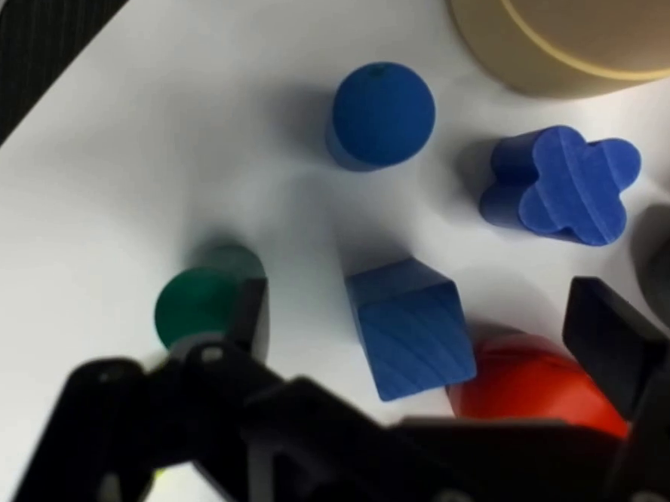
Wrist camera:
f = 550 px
Of the blue cylinder at [385, 116] and the blue flower-shaped block at [579, 186], the one nearer the lens is the blue cylinder.
The width across the blue cylinder at [385, 116] works out to 1.1 inches.
For the blue flower-shaped block at [579, 186], the width is 1.8 inches.
The 3D distance between the blue flower-shaped block at [579, 186] and the square blue block at [420, 346] comes to 2.9 inches.
